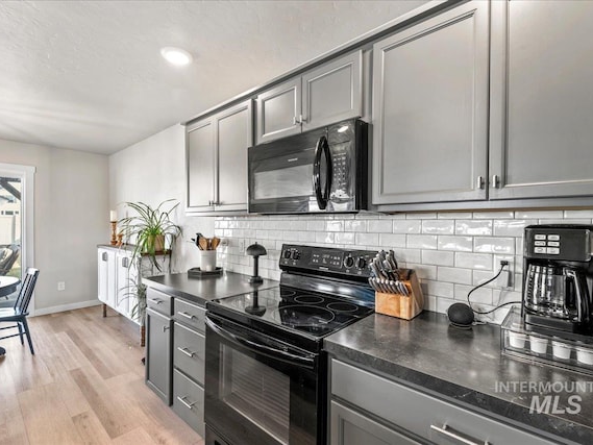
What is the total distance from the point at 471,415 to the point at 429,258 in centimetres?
81

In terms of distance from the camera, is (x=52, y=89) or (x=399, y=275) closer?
(x=399, y=275)

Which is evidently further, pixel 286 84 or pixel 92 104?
pixel 92 104

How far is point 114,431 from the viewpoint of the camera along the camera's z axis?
1.96 metres

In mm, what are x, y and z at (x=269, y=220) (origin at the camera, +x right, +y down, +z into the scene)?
(-215, -16, 2408)

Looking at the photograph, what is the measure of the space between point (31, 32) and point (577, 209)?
2828 mm

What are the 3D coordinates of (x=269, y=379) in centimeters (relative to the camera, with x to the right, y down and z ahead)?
(-12, 72, 139)

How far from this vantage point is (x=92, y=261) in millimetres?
4736

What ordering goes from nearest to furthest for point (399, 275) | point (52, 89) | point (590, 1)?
point (590, 1) < point (399, 275) < point (52, 89)

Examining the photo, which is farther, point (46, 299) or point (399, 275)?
point (46, 299)

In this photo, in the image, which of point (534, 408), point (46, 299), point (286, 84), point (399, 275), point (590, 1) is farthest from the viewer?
point (46, 299)

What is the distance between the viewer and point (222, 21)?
5.30ft

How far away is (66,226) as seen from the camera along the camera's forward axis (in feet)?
14.7

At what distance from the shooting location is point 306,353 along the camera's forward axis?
122 centimetres

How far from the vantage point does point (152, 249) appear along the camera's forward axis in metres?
3.27

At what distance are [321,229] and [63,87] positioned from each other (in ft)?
7.69

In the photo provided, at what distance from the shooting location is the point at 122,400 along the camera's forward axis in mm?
2290

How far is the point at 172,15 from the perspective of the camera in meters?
1.56

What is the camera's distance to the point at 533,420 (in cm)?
77

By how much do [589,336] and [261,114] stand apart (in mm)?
1852

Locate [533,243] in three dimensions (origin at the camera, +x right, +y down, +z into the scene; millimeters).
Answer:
(801, 71, 1058)

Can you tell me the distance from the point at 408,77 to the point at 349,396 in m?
1.33

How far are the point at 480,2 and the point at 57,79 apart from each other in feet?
8.99
